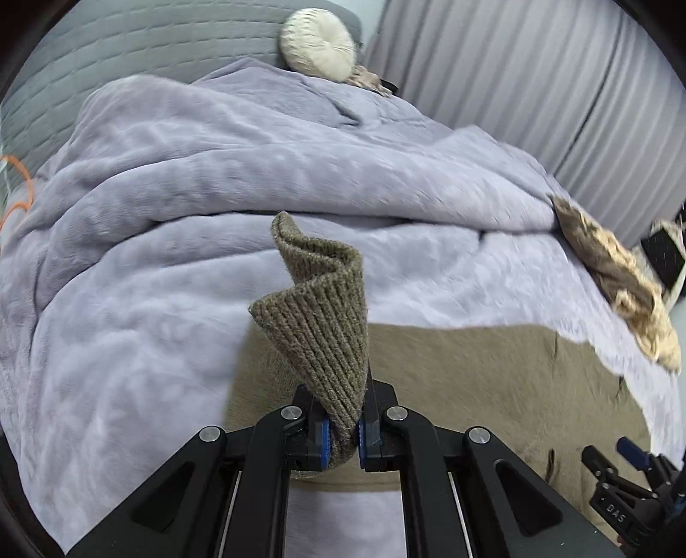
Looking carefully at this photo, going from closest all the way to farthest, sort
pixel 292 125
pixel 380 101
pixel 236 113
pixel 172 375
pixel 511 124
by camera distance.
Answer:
pixel 172 375, pixel 236 113, pixel 292 125, pixel 380 101, pixel 511 124

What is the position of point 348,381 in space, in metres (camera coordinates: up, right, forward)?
(-0.028, 0.001, 0.080)

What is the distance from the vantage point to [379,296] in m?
0.223

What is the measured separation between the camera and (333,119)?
58.1cm

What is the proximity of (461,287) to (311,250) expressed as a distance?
235mm

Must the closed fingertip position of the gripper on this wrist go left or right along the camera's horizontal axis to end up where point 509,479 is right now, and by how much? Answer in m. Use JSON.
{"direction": "right", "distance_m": 0.045}

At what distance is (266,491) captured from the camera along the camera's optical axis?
1.83 inches

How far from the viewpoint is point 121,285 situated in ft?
0.533

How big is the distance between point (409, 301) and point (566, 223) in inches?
21.95

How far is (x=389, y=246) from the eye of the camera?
0.827 ft

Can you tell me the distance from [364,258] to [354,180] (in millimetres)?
78

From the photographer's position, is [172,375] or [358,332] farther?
[172,375]

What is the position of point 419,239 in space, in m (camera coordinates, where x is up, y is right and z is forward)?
(0.057, 0.079, 0.272)

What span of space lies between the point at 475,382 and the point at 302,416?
0.178 metres

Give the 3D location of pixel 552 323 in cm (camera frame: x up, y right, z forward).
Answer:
(-4.1, 27.4, 27.1)

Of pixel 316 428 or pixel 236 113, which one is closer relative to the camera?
pixel 316 428

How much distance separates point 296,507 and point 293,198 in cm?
23.3

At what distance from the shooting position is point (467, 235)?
317 millimetres

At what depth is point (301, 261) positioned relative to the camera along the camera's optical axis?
90mm

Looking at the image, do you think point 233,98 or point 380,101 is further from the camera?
point 380,101

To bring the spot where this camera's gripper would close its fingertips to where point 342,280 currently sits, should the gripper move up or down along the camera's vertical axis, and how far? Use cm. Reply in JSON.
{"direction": "up", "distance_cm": 3.8}

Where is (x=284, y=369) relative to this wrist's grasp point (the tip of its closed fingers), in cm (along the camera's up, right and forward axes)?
(-1.6, -4.0, 3.9)

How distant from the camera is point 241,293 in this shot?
0.192 metres

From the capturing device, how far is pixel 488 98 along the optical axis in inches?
43.64

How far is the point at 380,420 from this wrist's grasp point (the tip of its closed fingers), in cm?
5.4

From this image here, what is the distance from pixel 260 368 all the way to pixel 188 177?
0.168 meters

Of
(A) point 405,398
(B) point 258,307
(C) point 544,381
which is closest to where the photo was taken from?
(B) point 258,307
